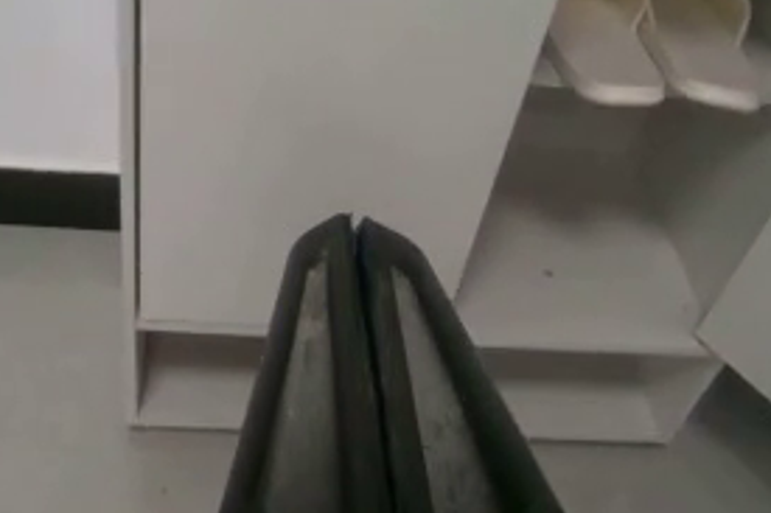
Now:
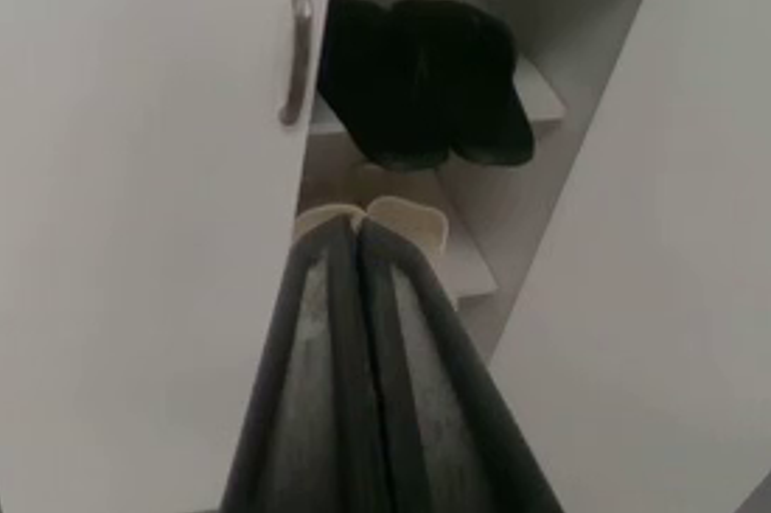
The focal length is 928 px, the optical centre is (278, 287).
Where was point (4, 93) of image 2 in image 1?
out of view
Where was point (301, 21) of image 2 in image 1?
out of view
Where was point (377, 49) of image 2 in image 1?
out of view
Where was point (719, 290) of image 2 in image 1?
out of view
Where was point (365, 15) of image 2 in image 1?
out of view
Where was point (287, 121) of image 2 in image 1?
out of view
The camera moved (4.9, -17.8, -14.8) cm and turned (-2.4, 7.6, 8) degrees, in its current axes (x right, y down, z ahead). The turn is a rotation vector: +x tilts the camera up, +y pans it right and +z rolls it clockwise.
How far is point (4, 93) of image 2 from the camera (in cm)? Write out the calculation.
Same point in image 1: out of view, so can't triangulate
Depth by eye ≈ 41.8 cm
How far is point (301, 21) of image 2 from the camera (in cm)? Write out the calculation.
Same point in image 1: out of view, so can't triangulate
Depth by eye ≈ 42.7 cm
